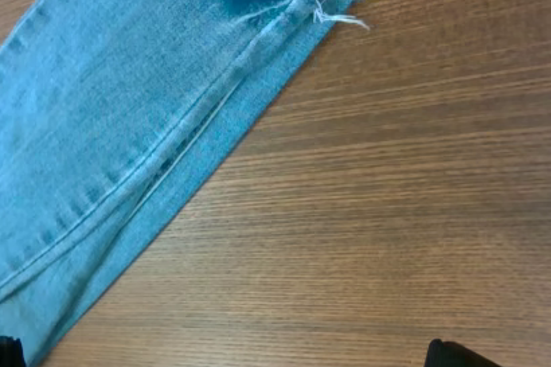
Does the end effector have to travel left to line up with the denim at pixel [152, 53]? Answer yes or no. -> yes
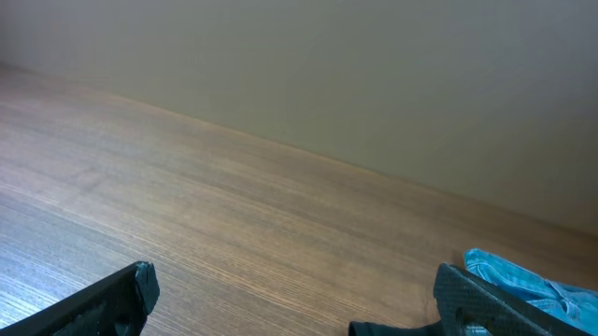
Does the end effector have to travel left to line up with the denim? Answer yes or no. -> no
